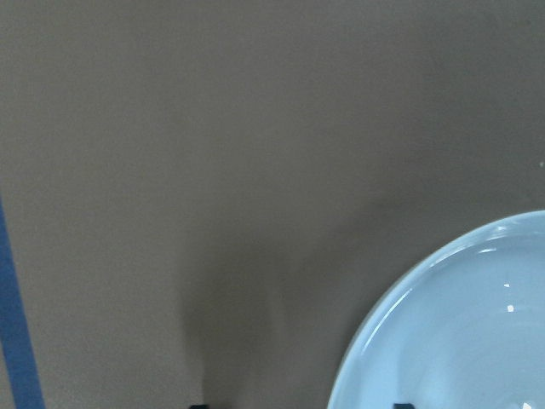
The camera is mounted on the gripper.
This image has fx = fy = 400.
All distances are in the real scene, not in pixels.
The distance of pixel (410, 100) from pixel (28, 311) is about 168 mm.
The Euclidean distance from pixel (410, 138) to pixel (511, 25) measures 66 mm.
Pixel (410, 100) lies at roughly 164 mm from the camera.
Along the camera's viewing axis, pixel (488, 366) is 168 mm out.
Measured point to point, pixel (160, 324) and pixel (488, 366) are 136 mm apart.
